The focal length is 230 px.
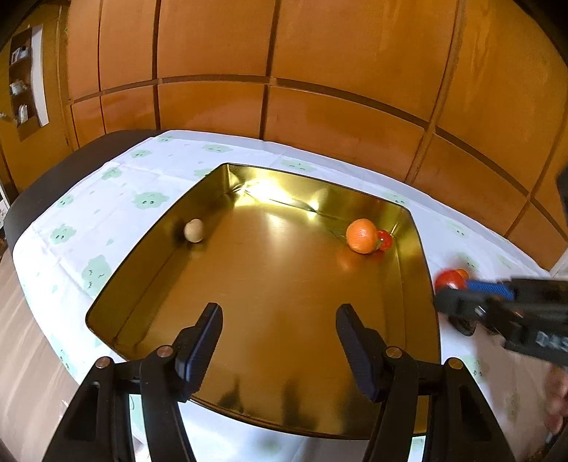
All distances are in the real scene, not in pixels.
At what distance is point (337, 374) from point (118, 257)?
27.7 cm

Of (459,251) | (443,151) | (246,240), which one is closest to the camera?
(246,240)

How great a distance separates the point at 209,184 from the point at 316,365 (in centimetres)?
25.0

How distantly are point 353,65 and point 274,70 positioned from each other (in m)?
0.179

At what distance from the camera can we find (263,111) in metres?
0.504

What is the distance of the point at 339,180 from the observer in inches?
16.41

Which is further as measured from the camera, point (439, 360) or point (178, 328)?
point (178, 328)

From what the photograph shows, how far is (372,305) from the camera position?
223mm

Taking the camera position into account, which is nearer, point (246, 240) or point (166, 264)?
point (166, 264)

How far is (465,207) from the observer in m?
0.454

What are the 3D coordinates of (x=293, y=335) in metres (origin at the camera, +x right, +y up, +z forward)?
(0.009, -0.094, 0.189)

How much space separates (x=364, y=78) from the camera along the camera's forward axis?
0.380 meters

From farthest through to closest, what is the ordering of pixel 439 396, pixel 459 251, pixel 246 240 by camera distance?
pixel 459 251, pixel 246 240, pixel 439 396

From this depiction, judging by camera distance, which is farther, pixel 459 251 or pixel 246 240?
pixel 459 251

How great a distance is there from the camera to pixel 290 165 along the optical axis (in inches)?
17.08

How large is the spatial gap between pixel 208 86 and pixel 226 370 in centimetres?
62.6

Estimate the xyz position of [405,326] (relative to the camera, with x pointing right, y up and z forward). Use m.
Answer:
(0.131, -0.100, 0.200)

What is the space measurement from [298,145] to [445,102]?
376mm

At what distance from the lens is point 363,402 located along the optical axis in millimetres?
145

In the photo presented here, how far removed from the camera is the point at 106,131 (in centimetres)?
68.3

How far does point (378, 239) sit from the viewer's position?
261 millimetres

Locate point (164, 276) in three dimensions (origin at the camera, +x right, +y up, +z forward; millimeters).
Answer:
(-128, -47, 214)

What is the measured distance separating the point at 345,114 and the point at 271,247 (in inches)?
14.55
